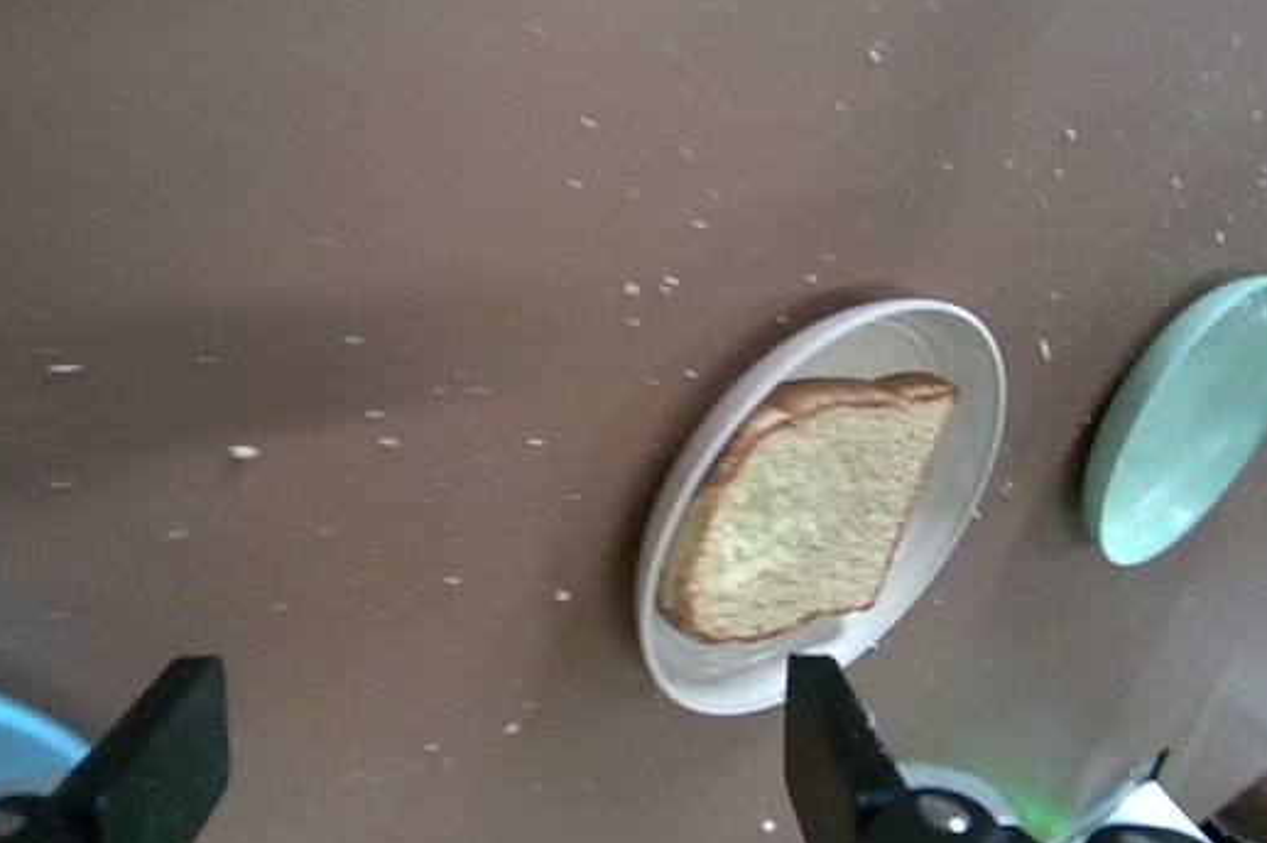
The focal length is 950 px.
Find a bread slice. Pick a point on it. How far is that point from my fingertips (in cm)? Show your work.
Where the fingertips would meet: at (509, 675), depth ≈ 16.4 cm
Bread slice: at (787, 537), depth ≈ 38.1 cm
Forward = object depth - fingertip depth = 38.1 - 16.4 = 21.7 cm
Right of the fingertips ≈ 9.8 cm
Down from the fingertips ≈ 2.7 cm
Distance = sqrt(forward^2 + right^2 + down^2) = sqrt(21.7^2 + 9.8^2 + 2.7^2) = 24.0 cm
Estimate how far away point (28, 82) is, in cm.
19.9
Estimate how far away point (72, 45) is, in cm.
20.1
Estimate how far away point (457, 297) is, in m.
0.279
